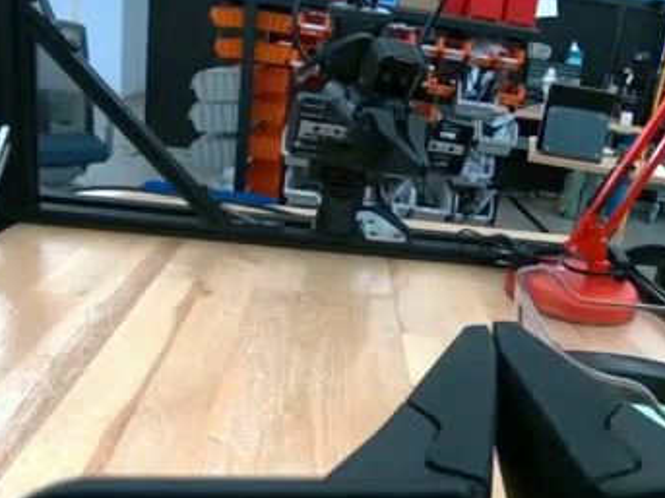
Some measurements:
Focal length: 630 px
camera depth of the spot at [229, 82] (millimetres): 2722
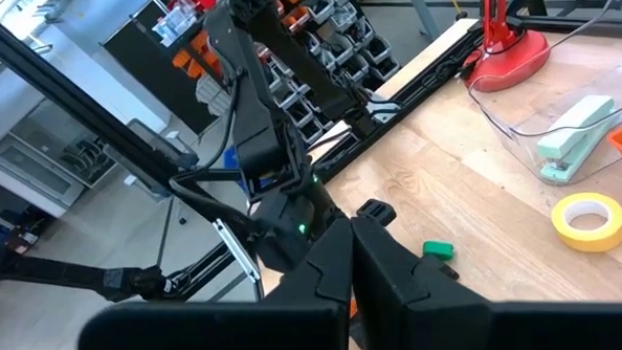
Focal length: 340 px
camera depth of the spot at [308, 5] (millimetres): 2089
